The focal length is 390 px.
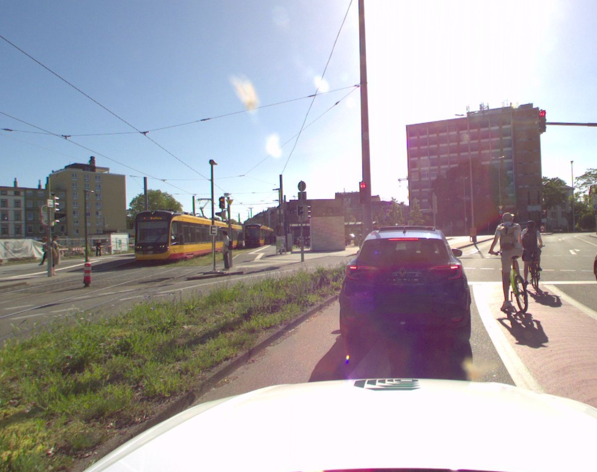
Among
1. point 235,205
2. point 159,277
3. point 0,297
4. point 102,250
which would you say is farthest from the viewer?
point 102,250

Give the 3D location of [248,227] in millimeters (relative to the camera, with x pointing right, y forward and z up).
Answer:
(-6373, 57941, 1296)

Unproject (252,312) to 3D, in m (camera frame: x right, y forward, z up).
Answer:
(-0.68, 6.88, -1.25)

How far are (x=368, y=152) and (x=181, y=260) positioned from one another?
17.7 metres

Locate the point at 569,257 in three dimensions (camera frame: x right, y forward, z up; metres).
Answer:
(12.71, 16.33, -1.03)

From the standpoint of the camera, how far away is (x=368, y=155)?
1419 centimetres

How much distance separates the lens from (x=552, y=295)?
782cm

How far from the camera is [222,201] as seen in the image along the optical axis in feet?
68.0

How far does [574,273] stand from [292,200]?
60552 mm

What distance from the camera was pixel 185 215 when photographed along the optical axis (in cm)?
3004

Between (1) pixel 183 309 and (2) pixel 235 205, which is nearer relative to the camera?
(1) pixel 183 309

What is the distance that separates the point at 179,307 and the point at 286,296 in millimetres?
2073

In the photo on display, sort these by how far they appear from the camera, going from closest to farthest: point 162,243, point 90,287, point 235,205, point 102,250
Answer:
point 90,287
point 235,205
point 162,243
point 102,250

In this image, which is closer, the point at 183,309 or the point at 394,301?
the point at 394,301

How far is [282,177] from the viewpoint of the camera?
38445 millimetres

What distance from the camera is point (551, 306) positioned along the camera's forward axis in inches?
266

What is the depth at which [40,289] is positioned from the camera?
617 inches

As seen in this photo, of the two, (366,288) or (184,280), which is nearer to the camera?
(366,288)

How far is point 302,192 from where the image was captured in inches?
909

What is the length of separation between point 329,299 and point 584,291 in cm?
599

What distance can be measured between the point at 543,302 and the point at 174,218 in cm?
2425

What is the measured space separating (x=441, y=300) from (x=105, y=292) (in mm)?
11646

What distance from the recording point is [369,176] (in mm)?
14230
